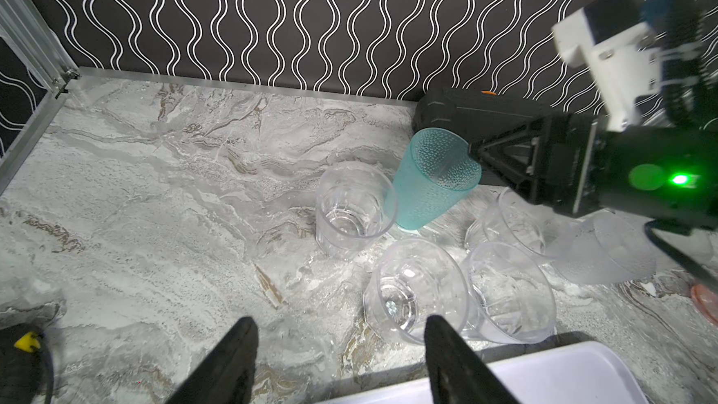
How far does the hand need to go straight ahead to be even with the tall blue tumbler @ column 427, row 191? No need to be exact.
194 millimeters.
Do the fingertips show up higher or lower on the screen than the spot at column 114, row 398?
Higher.
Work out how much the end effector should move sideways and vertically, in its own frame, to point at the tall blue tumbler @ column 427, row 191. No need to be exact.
Right 90 millimeters, down 60 millimeters.
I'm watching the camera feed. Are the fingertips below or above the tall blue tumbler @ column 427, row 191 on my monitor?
Below.
